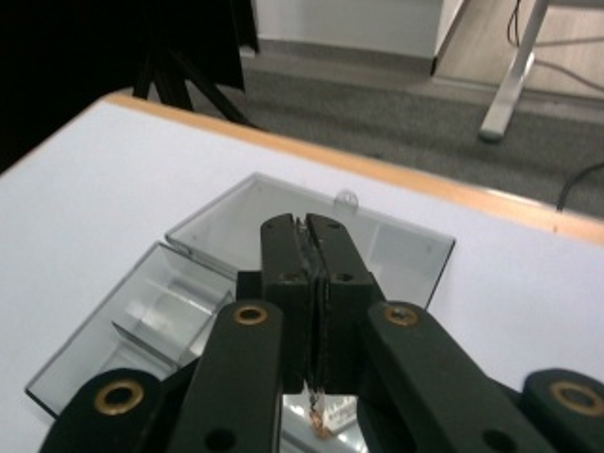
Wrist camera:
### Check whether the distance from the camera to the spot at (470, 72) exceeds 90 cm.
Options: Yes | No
Yes

